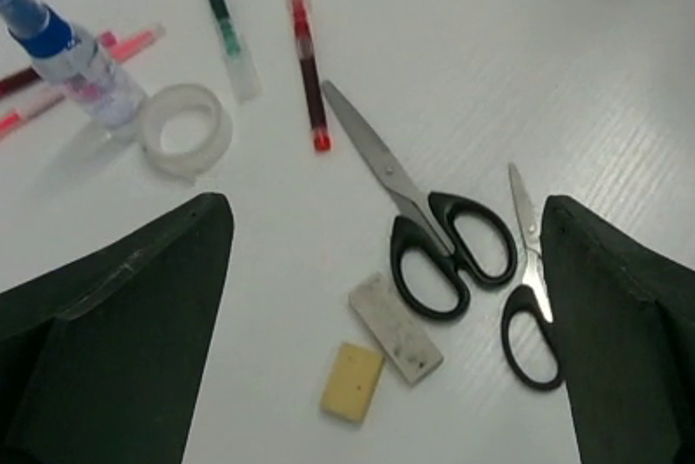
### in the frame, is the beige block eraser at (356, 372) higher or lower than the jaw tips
lower

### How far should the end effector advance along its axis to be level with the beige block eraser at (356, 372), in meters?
0.035

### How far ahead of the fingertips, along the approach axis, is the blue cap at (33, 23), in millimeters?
151

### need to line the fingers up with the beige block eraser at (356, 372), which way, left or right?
left

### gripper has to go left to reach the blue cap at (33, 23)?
yep

